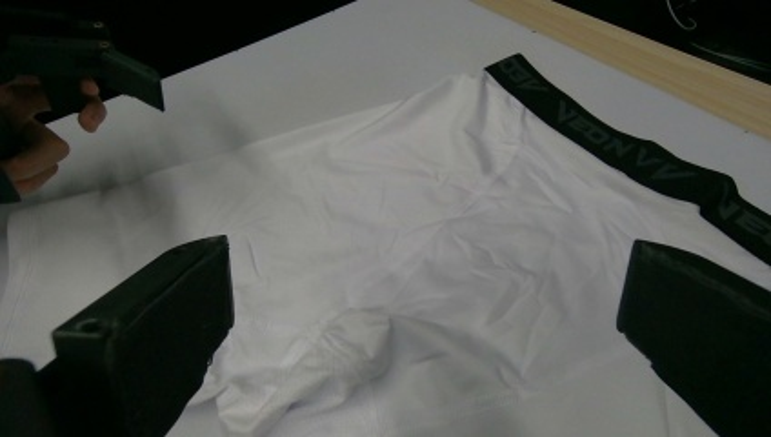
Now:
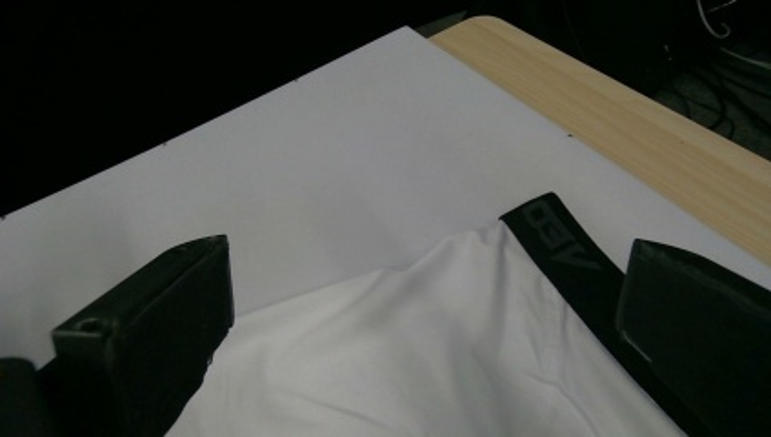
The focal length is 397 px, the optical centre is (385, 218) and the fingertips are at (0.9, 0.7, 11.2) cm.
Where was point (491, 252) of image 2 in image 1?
[477, 85]
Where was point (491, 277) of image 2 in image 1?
[477, 97]
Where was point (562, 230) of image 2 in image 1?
[525, 73]
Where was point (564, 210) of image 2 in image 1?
[527, 63]
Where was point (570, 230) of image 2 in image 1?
[530, 73]
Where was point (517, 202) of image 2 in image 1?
[495, 59]
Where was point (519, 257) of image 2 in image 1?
[495, 87]
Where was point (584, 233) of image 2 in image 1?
[539, 73]
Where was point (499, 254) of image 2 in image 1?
[481, 86]
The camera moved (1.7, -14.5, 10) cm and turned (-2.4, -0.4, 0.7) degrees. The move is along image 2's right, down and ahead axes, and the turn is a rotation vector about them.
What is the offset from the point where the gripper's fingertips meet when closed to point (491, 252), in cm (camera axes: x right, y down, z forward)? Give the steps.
Match in image 1: (477, 85)
Lens distortion: small
With the camera's turn undone = (477, 85) rotated by (2.4, 0.4, -0.7) degrees = (480, 65)
Parallax in y = 65 - 252 = -187 px
Pixels from centre = 65 - 218 = -153 px
Depth = (focal length * move down - pixels from centre * move ahead) / parallax = (397 * (-14.5) - (-153) * 10) / (-187) = (-5756.5 - (-1530)) / (-187) = -4226.5 / (-187) = 22.6 cm
Right of the camera = (x - centre x) * depth / focal length = (491 - 385) * 22.6 / 397 = 6.0 cm
Down from the camera = (y - centre y) * depth / focal length = (252 - 218) * 22.6 / 397 = 1.9 cm
From the fingertips = (right, down, depth) - fingertips = (6.0, 1.9, 22.6) - (0.9, 0.7, 11.2) = (5.1, 1.2, 11.4) cm
Between the fingers? no
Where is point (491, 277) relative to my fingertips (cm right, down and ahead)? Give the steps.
Match in image 1: (477, 97)
Lens distortion: small
With the camera's turn undone = (477, 97) rotated by (2.4, 0.4, -0.7) degrees = (480, 77)
Parallax in y = 77 - 277 = -200 px
Pixels from centre = 77 - 218 = -141 px
Depth = (focal length * move down - pixels from centre * move ahead) / parallax = (397 * (-14.5) - (-141) * 10) / (-200) = (-5756.5 - (-1410)) / (-200) = -4346.5 / (-200) = 21.7 cm
Right of the camera = (x - centre x) * depth / focal length = (491 - 385) * 21.7 / 397 = 5.8 cm
Down from the camera = (y - centre y) * depth / focal length = (277 - 218) * 21.7 / 397 = 3.2 cm
From the fingertips = (right, down, depth) - fingertips = (5.8, 3.2, 21.7) - (0.9, 0.7, 11.2) = (4.9, 2.5, 10.5) cm
Between the fingers? no
